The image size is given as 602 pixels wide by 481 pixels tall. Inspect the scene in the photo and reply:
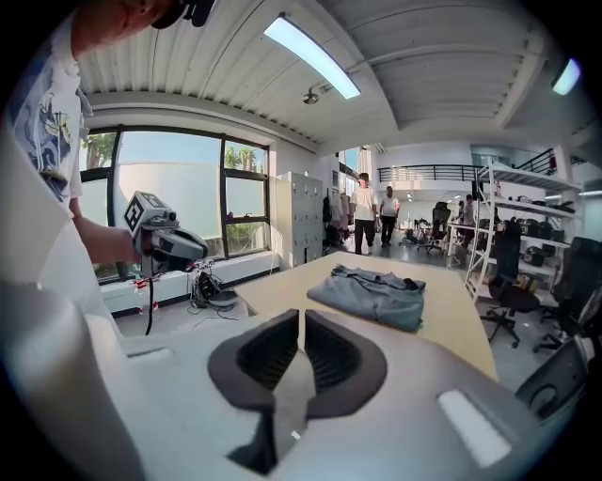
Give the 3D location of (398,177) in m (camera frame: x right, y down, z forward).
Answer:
(4.576, -3.038, 5.687)

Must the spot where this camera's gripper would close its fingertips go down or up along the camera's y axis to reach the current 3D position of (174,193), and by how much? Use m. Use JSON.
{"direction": "up", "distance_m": 0.750}

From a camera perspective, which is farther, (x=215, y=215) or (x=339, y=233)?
(x=339, y=233)

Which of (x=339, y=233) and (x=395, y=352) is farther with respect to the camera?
(x=339, y=233)

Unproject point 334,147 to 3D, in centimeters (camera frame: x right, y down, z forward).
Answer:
(72.9, -214.5, 289.3)

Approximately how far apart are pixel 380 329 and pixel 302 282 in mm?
442

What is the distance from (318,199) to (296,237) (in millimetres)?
947

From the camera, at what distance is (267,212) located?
108.83 inches

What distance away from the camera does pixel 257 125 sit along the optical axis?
1.944m

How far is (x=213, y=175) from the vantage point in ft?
6.497

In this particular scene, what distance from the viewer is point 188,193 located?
1.751 metres

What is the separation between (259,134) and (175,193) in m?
1.696

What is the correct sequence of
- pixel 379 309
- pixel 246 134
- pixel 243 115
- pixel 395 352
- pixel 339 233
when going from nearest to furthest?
1. pixel 395 352
2. pixel 379 309
3. pixel 243 115
4. pixel 246 134
5. pixel 339 233

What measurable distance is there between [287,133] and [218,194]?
5.835ft

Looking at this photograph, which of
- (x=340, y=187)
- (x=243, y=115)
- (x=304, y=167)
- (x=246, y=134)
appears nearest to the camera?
(x=243, y=115)

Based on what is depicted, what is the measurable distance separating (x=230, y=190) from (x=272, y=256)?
1434 millimetres

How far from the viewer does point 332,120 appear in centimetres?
212.4

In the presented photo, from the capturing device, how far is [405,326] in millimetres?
333

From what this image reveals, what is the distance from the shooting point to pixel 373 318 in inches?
15.71

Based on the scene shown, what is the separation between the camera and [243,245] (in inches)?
100.64

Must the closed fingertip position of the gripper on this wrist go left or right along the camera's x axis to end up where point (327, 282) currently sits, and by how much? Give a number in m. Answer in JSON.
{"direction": "right", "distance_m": 0.131}

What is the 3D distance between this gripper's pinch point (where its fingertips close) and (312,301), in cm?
48.9

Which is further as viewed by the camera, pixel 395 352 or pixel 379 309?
pixel 379 309

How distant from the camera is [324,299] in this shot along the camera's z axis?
1.761ft

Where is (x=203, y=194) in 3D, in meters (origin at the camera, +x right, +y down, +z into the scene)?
(-1.576, -0.722, 1.917)

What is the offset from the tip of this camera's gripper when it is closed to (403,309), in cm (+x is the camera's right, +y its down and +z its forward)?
(35.9, 18.9, 29.4)

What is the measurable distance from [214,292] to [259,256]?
3.138 ft
